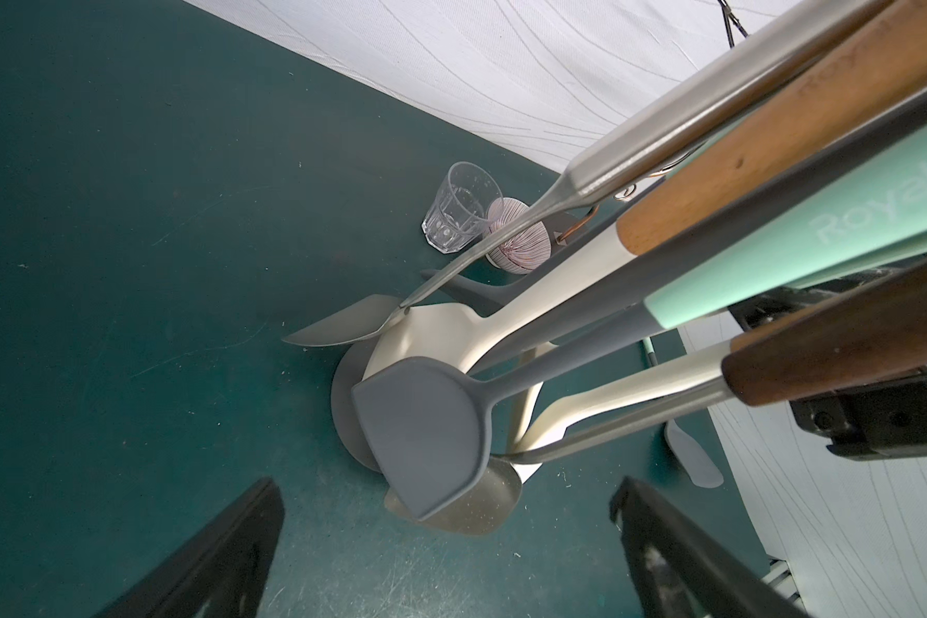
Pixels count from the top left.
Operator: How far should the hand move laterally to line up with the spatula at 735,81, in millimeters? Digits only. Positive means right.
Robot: +80
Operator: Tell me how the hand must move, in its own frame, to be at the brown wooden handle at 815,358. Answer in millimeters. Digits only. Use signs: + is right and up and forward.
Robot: [+91, +37, +9]
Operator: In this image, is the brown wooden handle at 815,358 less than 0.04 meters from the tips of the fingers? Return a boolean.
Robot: False
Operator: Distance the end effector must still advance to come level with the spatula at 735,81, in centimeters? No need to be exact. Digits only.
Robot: 5
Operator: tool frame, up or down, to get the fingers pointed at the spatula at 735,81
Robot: up
